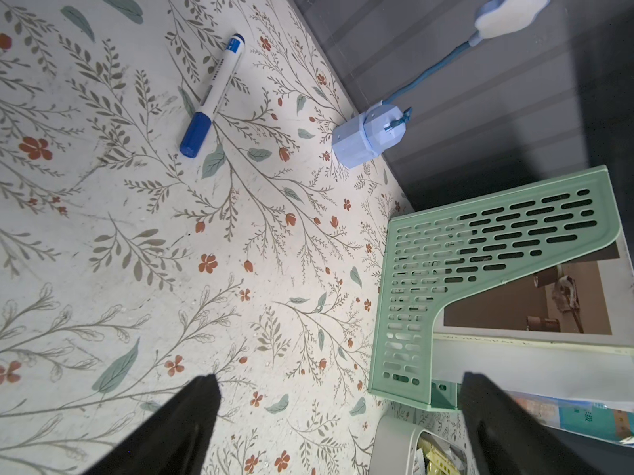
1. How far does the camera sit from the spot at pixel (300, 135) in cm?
34.6 centimetres
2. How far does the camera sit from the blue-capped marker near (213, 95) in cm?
25.6 centimetres
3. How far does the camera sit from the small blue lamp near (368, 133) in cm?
34.6 centimetres
